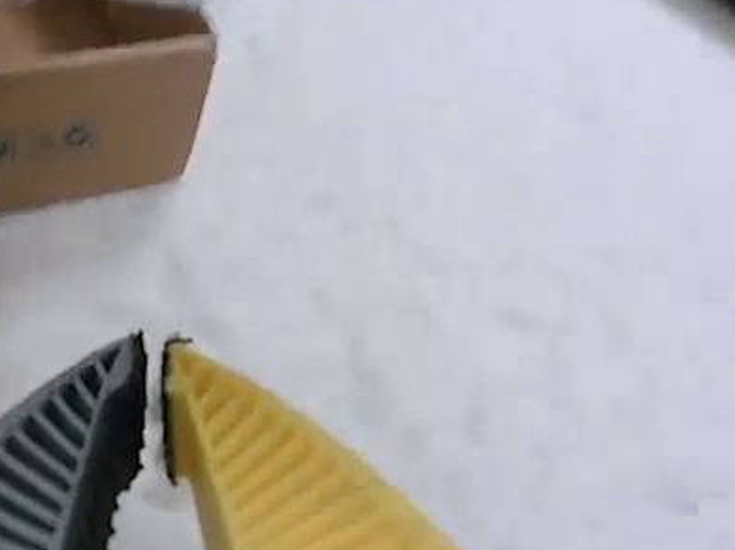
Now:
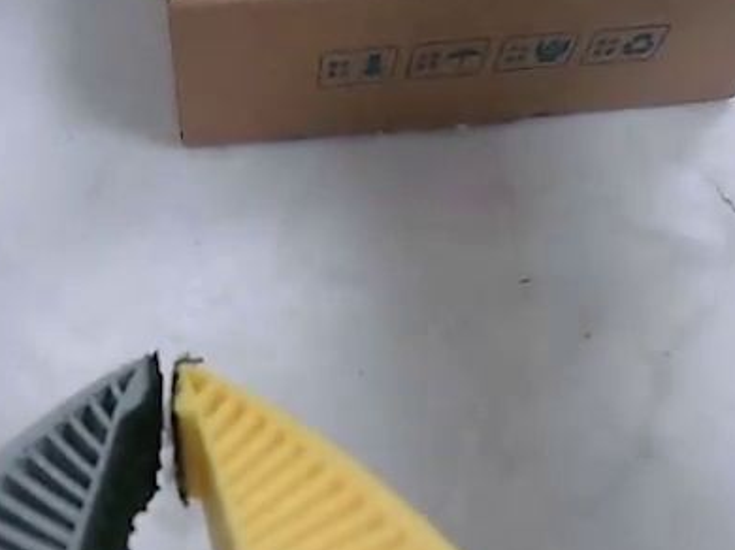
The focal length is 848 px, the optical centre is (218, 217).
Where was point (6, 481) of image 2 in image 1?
on the gripper
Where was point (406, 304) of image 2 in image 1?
out of view
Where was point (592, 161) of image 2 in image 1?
[63, 249]
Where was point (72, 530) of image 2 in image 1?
on the gripper
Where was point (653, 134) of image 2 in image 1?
[117, 218]
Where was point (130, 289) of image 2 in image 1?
out of view
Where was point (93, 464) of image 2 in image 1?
on the gripper
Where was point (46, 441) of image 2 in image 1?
on the gripper
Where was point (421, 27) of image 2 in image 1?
out of view
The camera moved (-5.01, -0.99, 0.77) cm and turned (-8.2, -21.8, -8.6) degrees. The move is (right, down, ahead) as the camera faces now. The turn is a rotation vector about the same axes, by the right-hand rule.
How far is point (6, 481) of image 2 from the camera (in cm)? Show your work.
In image 1: it moves with the camera, so can't triangulate
Depth by eye ≈ 10.1 cm
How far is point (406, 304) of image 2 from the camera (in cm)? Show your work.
In image 1: out of view, so can't triangulate
Depth by eye ≈ 20.6 cm
